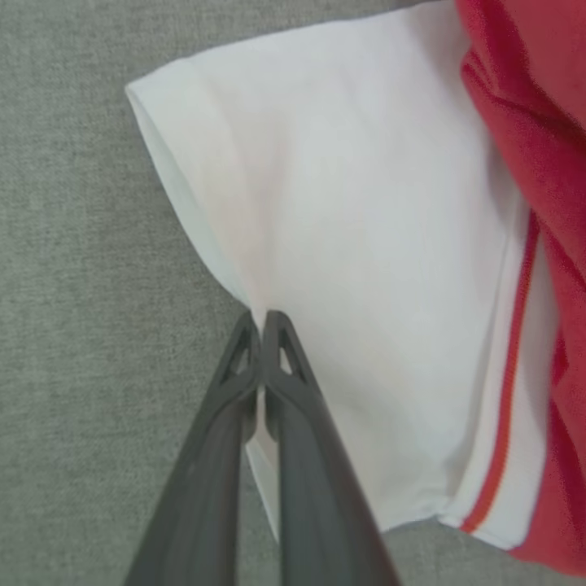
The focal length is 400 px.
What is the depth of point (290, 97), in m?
0.102
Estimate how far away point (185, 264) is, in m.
0.096
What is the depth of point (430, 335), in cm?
9.9
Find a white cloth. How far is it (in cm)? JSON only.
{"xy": [340, 185], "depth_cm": 9.9}
